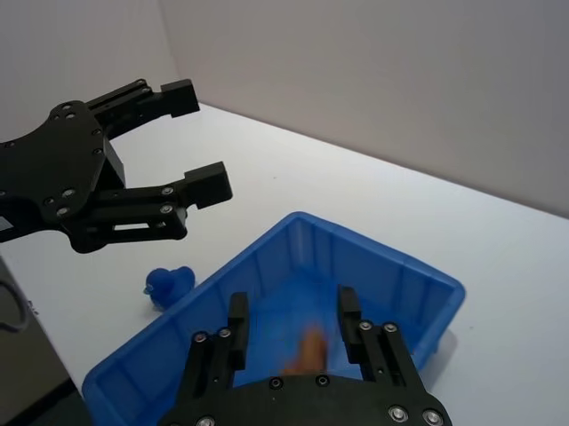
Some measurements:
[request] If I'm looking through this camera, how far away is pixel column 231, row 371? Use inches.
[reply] 5.1 inches
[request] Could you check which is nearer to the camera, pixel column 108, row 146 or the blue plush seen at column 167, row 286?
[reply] Pixel column 108, row 146
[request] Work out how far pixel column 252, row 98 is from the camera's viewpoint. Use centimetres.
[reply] 70.3 centimetres
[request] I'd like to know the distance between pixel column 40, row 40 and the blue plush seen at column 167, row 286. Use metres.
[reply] 0.557 metres
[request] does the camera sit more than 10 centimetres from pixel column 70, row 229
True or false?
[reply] True
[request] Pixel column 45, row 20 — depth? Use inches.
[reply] 23.8 inches
